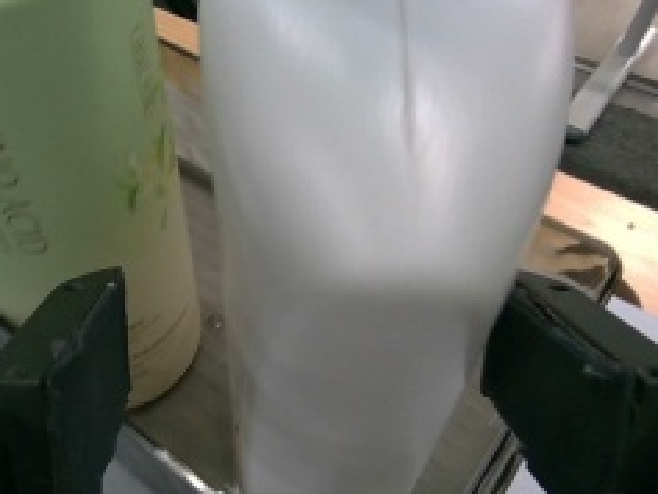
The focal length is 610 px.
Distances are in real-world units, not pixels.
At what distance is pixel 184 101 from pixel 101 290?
244 millimetres

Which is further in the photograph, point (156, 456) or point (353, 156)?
point (156, 456)

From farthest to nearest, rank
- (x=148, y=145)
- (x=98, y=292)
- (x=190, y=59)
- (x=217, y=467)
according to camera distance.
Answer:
(x=190, y=59) > (x=217, y=467) > (x=148, y=145) > (x=98, y=292)

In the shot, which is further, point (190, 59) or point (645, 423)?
point (190, 59)

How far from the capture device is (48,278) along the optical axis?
16.9 cm

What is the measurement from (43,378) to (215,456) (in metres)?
0.19

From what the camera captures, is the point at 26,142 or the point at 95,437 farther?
the point at 26,142

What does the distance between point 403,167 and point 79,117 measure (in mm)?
90

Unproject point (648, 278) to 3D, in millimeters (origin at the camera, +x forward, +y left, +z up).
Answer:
(343, -168, -18)

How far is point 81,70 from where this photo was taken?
5.19 inches

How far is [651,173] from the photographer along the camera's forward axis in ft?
4.28

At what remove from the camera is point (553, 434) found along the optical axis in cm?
8.5

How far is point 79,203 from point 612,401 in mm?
130

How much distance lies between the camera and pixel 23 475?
0.07 metres

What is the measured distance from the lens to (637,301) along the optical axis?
13.04 inches

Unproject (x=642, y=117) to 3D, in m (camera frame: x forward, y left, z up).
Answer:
(1.417, -0.676, 0.280)

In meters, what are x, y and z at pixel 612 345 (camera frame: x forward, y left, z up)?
(0.080, -0.035, -0.012)

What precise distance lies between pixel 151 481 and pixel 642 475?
0.594 feet

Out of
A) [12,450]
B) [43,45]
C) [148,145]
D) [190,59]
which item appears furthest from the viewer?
[190,59]

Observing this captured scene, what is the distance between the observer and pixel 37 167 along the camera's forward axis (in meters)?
0.14

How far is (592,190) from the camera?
384 mm

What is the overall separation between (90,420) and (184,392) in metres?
0.18

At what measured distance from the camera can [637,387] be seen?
7.3 cm
